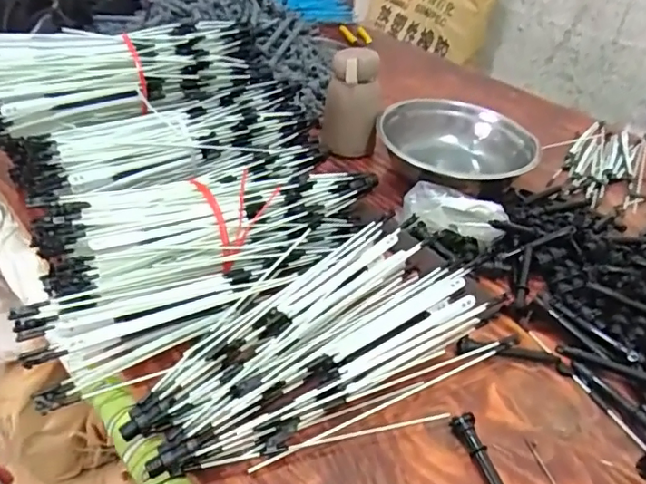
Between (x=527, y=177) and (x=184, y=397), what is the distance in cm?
59.2

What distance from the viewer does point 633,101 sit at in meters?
1.802

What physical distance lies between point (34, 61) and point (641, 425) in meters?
0.676

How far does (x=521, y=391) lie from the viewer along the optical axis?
48.0 cm

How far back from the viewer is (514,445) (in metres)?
0.435

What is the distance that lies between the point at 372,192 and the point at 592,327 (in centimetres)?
32.0

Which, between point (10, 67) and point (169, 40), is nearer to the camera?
point (10, 67)

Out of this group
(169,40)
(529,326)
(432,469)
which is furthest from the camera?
(169,40)

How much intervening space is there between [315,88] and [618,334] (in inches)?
24.25

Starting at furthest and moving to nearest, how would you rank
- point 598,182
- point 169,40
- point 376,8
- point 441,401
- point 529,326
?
point 376,8, point 598,182, point 169,40, point 529,326, point 441,401

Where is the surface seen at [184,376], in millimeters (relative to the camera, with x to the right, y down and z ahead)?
(-108, 105, 425)

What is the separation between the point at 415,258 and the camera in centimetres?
58.5

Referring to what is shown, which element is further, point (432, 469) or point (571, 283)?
point (571, 283)

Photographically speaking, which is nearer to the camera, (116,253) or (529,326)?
(116,253)

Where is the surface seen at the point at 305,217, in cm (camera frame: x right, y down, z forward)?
(-1.8, -2.5, 56.2)

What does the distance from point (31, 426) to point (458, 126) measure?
76.8cm

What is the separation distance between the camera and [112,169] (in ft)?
1.962

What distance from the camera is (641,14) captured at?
168.5 centimetres

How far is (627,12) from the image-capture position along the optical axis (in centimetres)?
170.6

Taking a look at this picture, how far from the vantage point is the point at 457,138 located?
838 millimetres

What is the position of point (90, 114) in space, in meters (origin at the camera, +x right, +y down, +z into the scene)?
(-0.256, -0.141, 0.604)

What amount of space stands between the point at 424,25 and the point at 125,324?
201.2 cm

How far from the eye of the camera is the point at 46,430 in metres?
0.775
